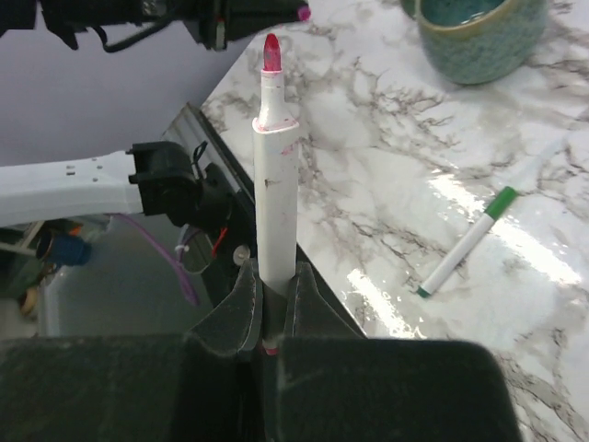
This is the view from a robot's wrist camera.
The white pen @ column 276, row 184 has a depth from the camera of 10 centimeters.
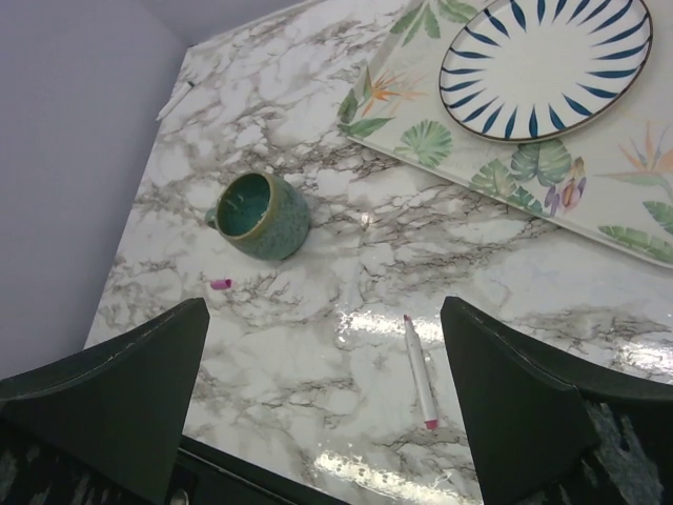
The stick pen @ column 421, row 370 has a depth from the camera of 41 centimeters.
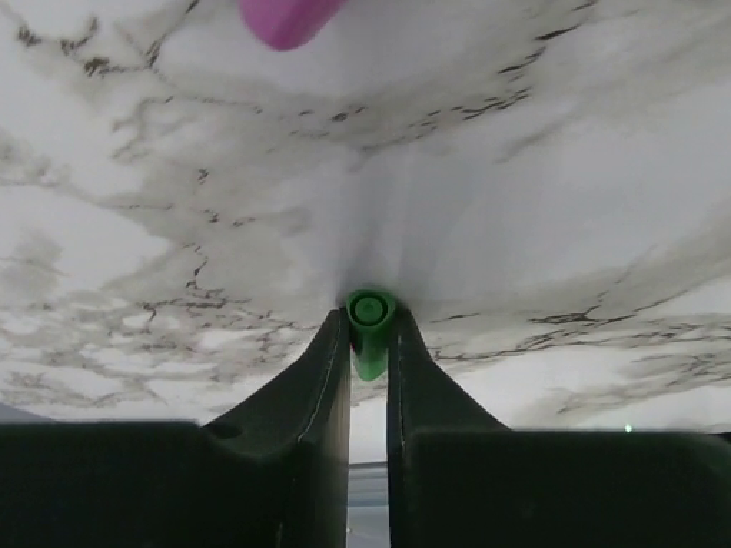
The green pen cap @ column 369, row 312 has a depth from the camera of 14 centimeters.
